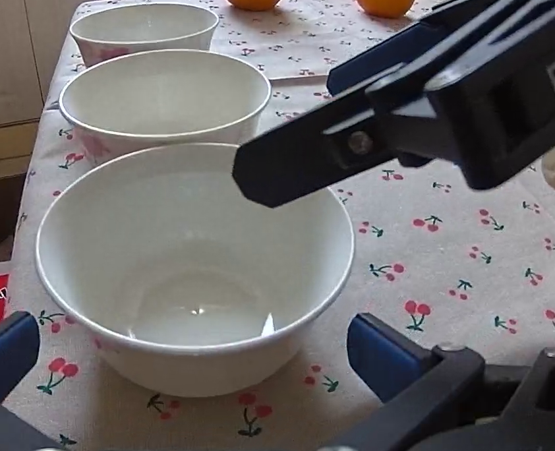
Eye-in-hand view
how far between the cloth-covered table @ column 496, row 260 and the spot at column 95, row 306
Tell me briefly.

Roughly 197 mm.

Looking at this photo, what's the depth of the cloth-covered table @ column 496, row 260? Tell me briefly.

The depth is 243 mm.

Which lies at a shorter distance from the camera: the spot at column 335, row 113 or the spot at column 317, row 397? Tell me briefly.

The spot at column 335, row 113 is in front.

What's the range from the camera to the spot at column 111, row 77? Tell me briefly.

That's 271 mm.

